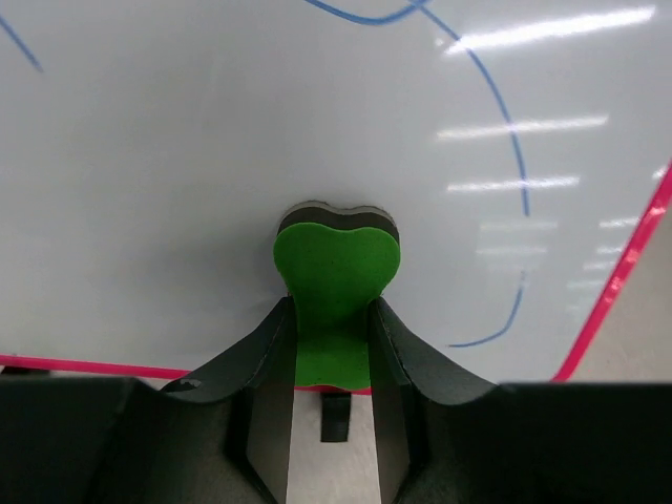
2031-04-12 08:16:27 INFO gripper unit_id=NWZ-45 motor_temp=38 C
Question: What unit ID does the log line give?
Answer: The log line gives the unit ID as NWZ-45.

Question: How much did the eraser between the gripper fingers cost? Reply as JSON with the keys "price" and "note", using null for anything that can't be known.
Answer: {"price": null, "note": "The photo can't show what the eraser cost."}

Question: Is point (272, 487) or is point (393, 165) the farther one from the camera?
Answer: point (393, 165)

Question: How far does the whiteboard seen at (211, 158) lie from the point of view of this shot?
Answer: 13 cm

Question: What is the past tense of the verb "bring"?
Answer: Brought

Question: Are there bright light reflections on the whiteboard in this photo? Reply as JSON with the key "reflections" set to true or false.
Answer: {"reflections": true}

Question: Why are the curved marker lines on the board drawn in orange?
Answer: They aren't orange; they're blue.

